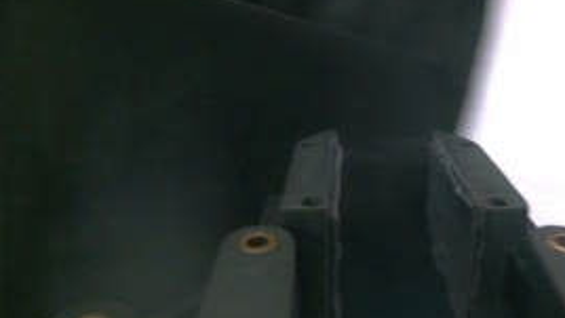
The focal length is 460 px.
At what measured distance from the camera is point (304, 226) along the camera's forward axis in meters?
0.078

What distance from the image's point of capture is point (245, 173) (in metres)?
0.176

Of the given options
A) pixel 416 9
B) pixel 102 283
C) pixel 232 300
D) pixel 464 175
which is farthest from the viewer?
pixel 416 9

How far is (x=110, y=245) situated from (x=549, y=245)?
139 mm

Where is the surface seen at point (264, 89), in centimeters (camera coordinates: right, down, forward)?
(-0.7, -2.8, 18.3)

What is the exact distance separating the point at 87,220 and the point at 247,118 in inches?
2.61

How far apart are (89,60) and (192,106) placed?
5.1cm

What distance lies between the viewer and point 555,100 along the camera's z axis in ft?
0.539

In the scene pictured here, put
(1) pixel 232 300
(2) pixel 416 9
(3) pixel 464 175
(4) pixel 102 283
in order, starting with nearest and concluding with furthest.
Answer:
(1) pixel 232 300 < (3) pixel 464 175 < (4) pixel 102 283 < (2) pixel 416 9

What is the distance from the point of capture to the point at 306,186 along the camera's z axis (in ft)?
0.281

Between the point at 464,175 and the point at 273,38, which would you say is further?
the point at 273,38

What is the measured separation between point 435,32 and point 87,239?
0.518 feet

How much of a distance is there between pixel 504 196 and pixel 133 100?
149 millimetres

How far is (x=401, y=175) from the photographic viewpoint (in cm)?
16.3

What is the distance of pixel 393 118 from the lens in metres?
0.177

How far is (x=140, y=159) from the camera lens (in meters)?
0.179

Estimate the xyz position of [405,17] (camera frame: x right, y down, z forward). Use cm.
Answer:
(5.5, -6.3, 19.7)

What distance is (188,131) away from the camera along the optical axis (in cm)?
18.0

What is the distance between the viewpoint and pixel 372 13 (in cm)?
19.8

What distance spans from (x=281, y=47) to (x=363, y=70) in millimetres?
35

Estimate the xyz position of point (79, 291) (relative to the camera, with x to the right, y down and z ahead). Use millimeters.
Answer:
(-59, 39, 146)

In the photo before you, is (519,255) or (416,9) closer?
(519,255)

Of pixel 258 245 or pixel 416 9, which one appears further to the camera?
pixel 416 9
